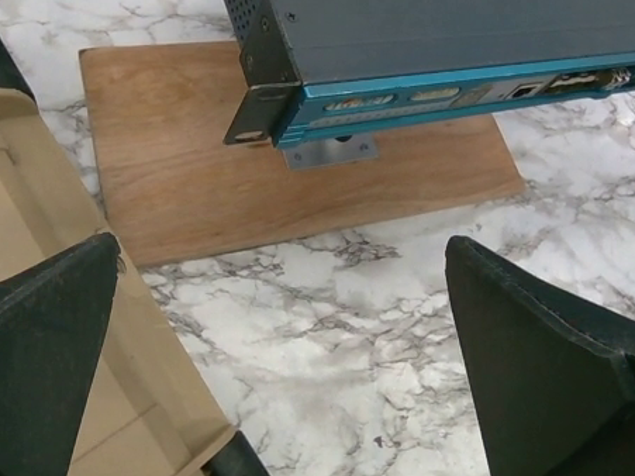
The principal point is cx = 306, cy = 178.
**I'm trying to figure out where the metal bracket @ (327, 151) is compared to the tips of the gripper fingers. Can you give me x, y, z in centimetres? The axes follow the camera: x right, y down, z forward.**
2.8, -4.6, 40.7

